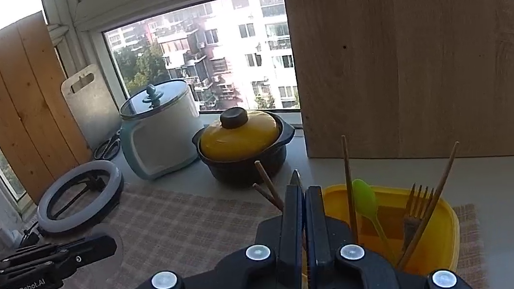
1. Which way would a fan aimed from the yellow lid near x=241, y=133 at the fork near x=417, y=201 push the air, right or left as seen by the camera?
right
2. Would a camera move just long enough to touch the yellow lid near x=241, y=133 be too short to touch the fork near x=417, y=201?
no
3. Which piece, right or left, would the yellow lid near x=241, y=133 land in if the picture were sliced top to bottom at a point between the yellow lid near x=241, y=133 and the thin wooden chopstick near x=349, y=190?
left
4. Suppose a robot must pull the wooden board near x=433, y=30, not push it, so it lines up with the image centre. Which side of the wooden board near x=433, y=30 should the gripper hold, right or left?
left
5. If a second camera were placed far out along the first camera's view direction, facing back at it, which object would it see as closer, the yellow lid near x=241, y=133 or the thin wooden chopstick near x=349, y=190?
the yellow lid
